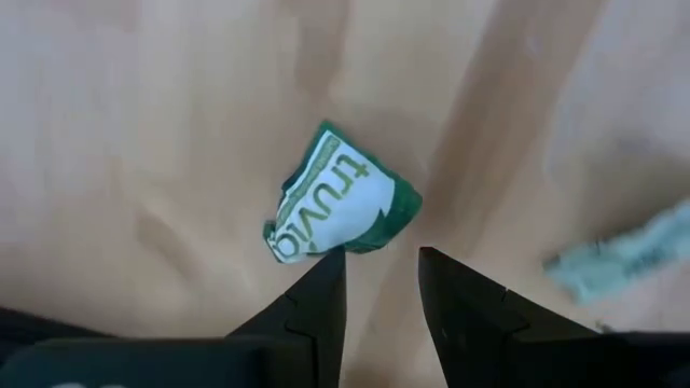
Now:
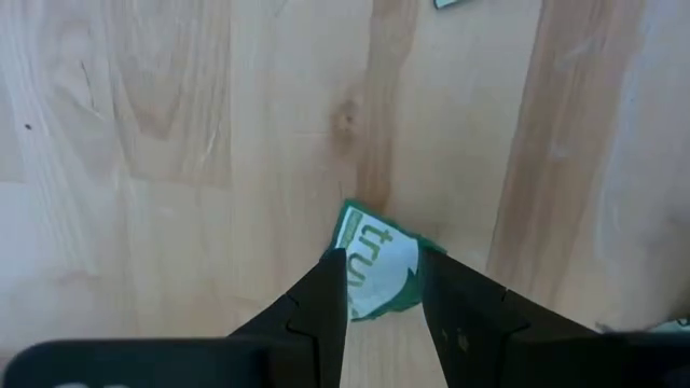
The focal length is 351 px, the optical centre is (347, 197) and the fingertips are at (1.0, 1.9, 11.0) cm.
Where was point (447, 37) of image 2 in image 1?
out of view
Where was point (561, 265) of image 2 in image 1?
[503, 180]
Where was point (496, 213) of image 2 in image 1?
[451, 105]
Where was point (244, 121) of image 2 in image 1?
out of view
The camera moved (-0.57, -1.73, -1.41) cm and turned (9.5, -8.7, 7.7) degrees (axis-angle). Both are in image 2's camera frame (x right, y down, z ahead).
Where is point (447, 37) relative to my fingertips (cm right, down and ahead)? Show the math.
In image 1: out of view, so can't triangulate
Depth by eye: about 9.8 cm
Right of the camera = (x - centre x) * depth / focal length = (447 - 347) * 9.8 / 351 = 2.8 cm
Down from the camera = (y - centre y) * depth / focal length = (37 - 197) * 9.8 / 351 = -4.5 cm
From the fingertips = (right, down, depth) - fingertips = (2.8, -4.5, 9.8) - (1.0, 1.9, 11.0) = (1.8, -6.4, -1.2) cm
Between the fingers? no
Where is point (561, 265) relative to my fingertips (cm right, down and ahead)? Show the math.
In image 1: (503, 180)
Lens distortion: small
With the camera's turn undone = (503, 180) rotated by (-9.5, 8.7, -7.7) degrees = (572, 213)
Parallax in y = 213 - 265 = -52 px
Pixels from centre = 213 - 197 = 16 px
Depth = (focal length * move down - pixels from centre * move ahead) / parallax = (351 * (-1.73) - 16 * (-1.41)) / (-52) = (-607.23 - (-22.56)) / (-52) = -584.67 / (-52) = 11.2 cm
Right of the camera = (x - centre x) * depth / focal length = (561 - 347) * 11.2 / 351 = 6.8 cm
Down from the camera = (y - centre y) * depth / focal length = (265 - 197) * 11.2 / 351 = 2.2 cm
From the fingertips = (right, down, depth) - fingertips = (6.8, 2.2, 11.2) - (1.0, 1.9, 11.0) = (5.8, 0.3, 0.2) cm
Between the fingers? no
